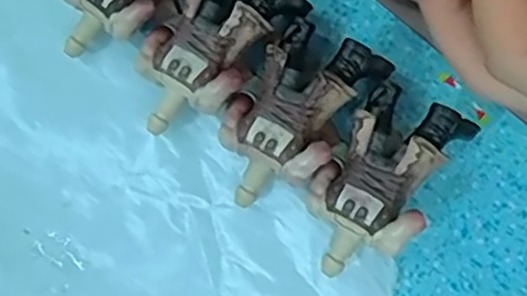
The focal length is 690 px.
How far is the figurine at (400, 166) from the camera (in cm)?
21.2
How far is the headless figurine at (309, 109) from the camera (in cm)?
21.7
